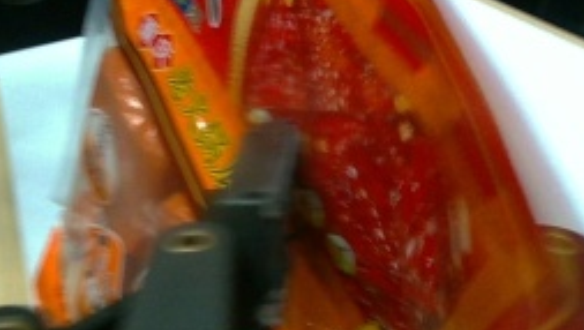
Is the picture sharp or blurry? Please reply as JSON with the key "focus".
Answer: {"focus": "blurry"}
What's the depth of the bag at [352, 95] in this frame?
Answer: ~10.5 cm
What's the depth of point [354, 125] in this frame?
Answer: ~10.7 cm
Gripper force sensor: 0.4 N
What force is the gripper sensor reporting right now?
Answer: 0.4 N
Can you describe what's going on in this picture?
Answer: A dark gripper is reaching in among some shiny red and orange packets, one of which has yellow lettering on an orange strip. They seem to be lying on a white surface, and the picture is rather blurry.
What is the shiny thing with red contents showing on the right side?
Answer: It looks like a plastic food packet with an orange border and something red and glossy inside.
